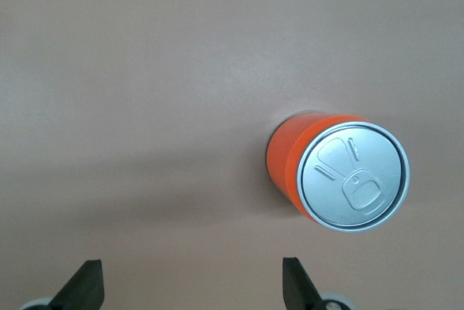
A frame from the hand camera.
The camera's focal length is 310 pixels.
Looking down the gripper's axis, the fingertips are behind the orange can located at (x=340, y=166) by 27.3 cm.
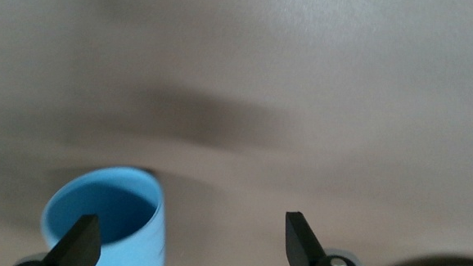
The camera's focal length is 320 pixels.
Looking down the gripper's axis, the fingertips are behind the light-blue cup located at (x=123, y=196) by 8.7 cm.
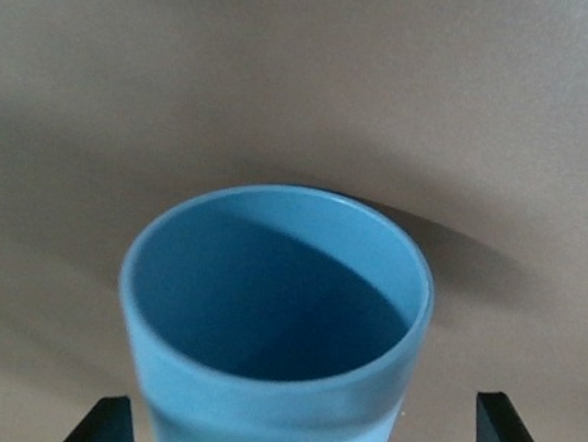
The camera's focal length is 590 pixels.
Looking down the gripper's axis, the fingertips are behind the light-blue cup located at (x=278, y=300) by 3.3 cm.
